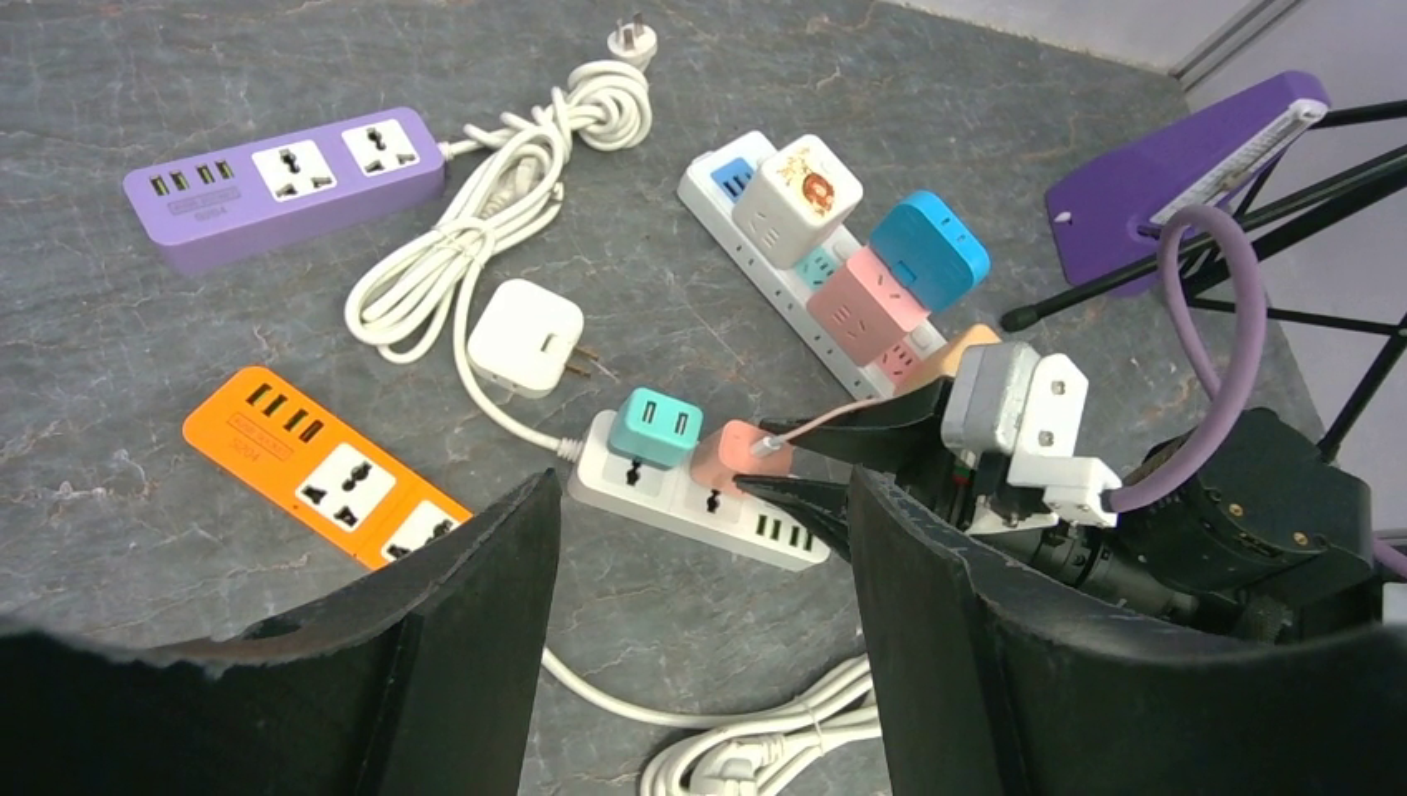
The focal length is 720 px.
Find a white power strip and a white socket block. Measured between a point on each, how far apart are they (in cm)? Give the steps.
White power strip: at (666, 501), depth: about 40.7 cm
White socket block: at (803, 191), depth: about 44.7 cm
Offset in the image plane: about 20.5 cm
Depth offset = 44.7 - 40.7 = 4.0 cm
Total distance = sqrt(offset in the image plane^2 + depth offset^2) = sqrt(20.5^2 + 4.0^2) = 20.9 cm
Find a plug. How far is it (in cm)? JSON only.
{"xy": [632, 42], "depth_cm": 49.9}
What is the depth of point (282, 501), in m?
0.340
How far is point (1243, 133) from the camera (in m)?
0.522
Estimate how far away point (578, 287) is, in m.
0.470
